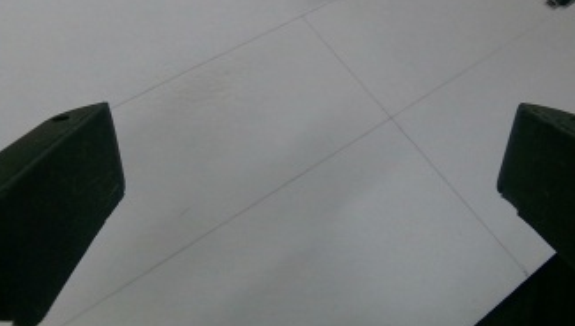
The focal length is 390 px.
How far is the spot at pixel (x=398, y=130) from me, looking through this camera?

8.8in

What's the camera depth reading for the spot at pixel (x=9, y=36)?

9.3in

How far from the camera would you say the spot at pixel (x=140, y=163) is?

8.2in

